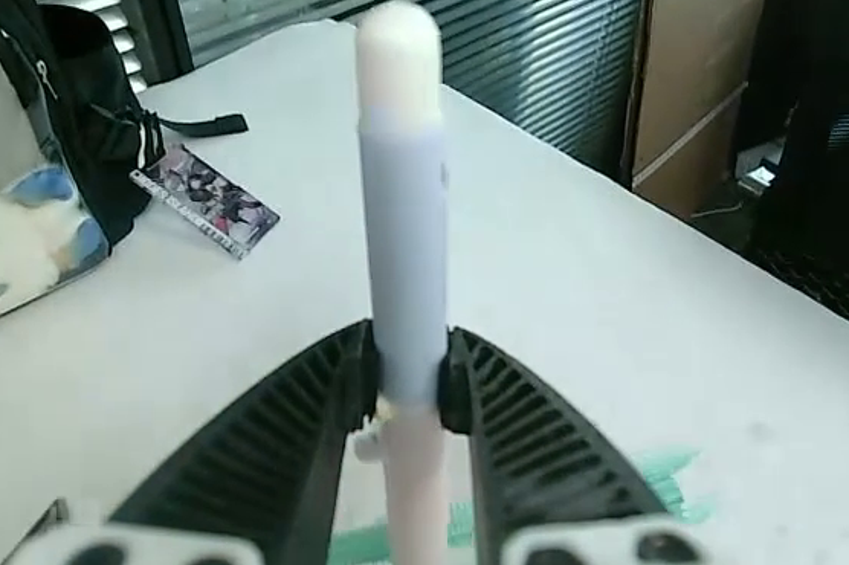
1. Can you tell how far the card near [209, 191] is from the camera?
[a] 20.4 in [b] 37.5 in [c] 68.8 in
[a]
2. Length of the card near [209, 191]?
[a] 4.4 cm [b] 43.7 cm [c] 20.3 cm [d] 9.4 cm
[d]
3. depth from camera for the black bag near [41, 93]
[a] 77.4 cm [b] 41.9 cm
[b]
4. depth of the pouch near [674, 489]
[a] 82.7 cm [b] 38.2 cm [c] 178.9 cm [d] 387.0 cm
[b]
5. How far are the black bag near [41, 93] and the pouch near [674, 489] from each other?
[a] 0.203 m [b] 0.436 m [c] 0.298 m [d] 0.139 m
[b]
